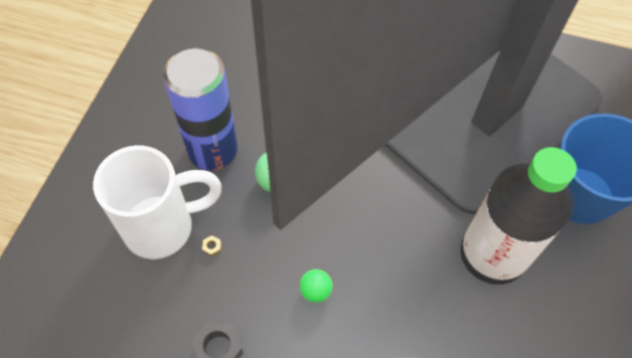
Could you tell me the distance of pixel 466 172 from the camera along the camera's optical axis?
644mm

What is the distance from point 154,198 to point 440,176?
0.288 m

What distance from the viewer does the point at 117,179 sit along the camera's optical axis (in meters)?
0.573

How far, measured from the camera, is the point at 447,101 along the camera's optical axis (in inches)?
27.04

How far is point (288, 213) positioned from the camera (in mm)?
477

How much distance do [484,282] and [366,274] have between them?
0.110 m

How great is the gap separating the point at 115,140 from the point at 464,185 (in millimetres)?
366

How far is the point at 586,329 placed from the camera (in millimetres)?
577

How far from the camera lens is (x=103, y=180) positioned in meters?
0.548

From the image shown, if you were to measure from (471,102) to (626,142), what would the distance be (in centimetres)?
15.5

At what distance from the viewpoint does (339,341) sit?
567 mm

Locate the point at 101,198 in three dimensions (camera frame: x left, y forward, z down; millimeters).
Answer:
(182, 527, 17)

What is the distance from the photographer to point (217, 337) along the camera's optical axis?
56.7 cm

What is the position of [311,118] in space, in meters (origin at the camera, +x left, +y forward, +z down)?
(0.003, 0.394, -0.038)

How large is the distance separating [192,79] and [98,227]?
0.190 metres

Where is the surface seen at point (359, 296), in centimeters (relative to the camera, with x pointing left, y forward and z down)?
(-4.1, 58.8, 10.9)

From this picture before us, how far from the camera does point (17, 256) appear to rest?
601 millimetres
